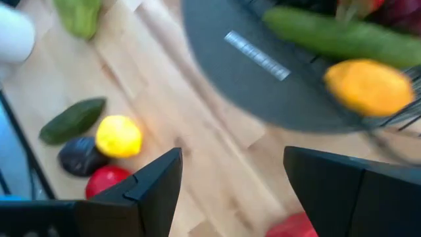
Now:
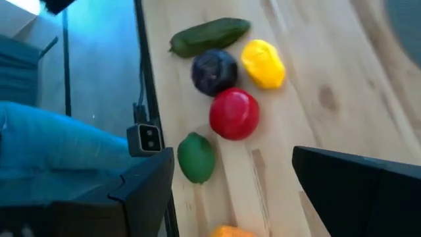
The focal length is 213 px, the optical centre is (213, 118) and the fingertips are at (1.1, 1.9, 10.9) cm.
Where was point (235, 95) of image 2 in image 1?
[101, 176]
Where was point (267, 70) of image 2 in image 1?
[117, 146]
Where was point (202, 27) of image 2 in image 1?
[63, 116]
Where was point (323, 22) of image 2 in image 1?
[158, 82]
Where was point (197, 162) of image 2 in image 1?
out of view
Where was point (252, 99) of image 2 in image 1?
[119, 172]
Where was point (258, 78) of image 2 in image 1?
[115, 154]
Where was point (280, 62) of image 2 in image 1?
[135, 128]
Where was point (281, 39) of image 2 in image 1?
[132, 105]
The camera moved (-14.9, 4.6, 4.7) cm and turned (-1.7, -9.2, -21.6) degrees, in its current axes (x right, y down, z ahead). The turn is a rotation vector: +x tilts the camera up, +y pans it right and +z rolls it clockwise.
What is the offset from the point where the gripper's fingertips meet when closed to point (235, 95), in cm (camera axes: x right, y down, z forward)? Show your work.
Same point in image 1: (101, 176)
Lens distortion: small
With the camera's turn undone = (101, 176) rotated by (1.7, 9.2, 21.6) degrees = (130, 130)
Shift in x = 130 - 235 = -105 px
Pixels from centre = 130 - 213 = -83 px
Depth = (focal length × move right - pixels from centre × move ahead) / shift = (213 × (-14.9) - (-83) × 4.7) / (-105) = (-3173.7 - (-390.1)) / (-105) = -2783.6 / (-105) = 26.5 cm
Right of the camera = (x - centre x) × depth / focal length = (235 - 213) × 26.5 / 213 = 2.7 cm
Down from the camera = (y - centre y) × depth / focal length = (95 - 118) × 26.5 / 213 = -2.9 cm
From the fingertips = (right, down, depth) - fingertips = (2.7, -2.9, 26.5) - (1.1, 1.9, 10.9) = (1.6, -4.8, 15.6) cm
Between the fingers? no
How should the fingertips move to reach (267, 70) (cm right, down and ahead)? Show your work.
Same point in image 1: (117, 146)
Lens distortion: small
With the camera's turn undone = (117, 146) rotated by (1.7, 9.2, 21.6) degrees = (153, 109)
Shift in x = 153 - 267 = -114 px
Pixels from centre = 153 - 213 = -60 px
Depth = (focal length × move right - pixels from centre × move ahead) / shift = (213 × (-14.9) - (-60) × 4.7) / (-114) = (-3173.7 - (-282)) / (-114) = -2891.7 / (-114) = 25.4 cm
Right of the camera = (x - centre x) × depth / focal length = (267 - 213) × 25.4 / 213 = 6.4 cm
Down from the camera = (y - centre y) × depth / focal length = (70 - 118) × 25.4 / 213 = -5.7 cm
From the fingertips = (right, down, depth) - fingertips = (6.4, -5.7, 25.4) - (1.1, 1.9, 10.9) = (5.3, -7.6, 14.5) cm
Between the fingers? no
